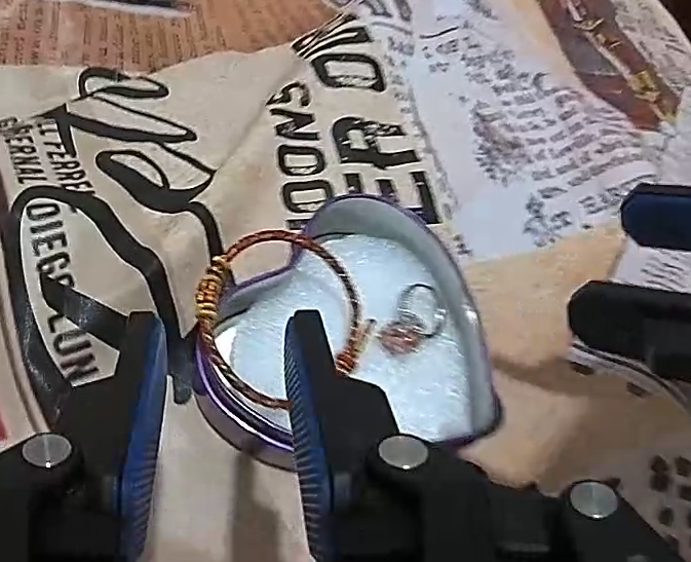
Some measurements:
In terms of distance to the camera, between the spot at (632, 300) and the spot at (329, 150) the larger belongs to the spot at (329, 150).
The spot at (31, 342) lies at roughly 19.5 cm from the camera.
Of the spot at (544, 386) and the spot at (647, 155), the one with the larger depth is the spot at (647, 155).
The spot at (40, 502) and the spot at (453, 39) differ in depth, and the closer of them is the spot at (40, 502).
